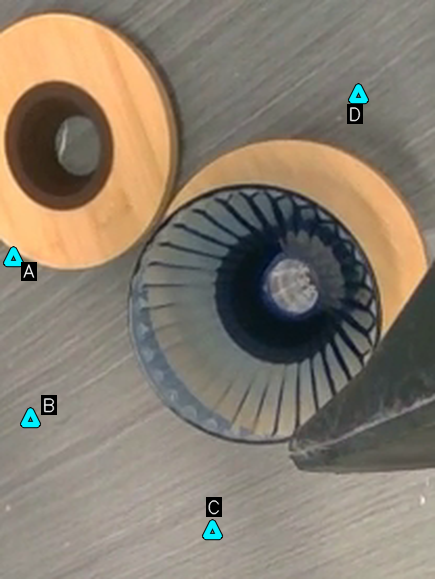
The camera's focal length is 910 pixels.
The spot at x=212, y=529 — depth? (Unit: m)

Seen from the camera, the spot at x=212, y=529 lies at a depth of 0.525 m.

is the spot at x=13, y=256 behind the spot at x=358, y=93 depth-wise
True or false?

true

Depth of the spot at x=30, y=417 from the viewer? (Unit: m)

Measured from the camera, the spot at x=30, y=417 is 0.550 m away.

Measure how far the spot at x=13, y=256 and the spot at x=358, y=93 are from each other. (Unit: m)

The estimated distance from the spot at x=358, y=93 to the spot at x=13, y=256 is 0.209 m.

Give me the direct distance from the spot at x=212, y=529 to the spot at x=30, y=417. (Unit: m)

distance from the spot at x=212, y=529 to the spot at x=30, y=417 is roughly 0.131 m

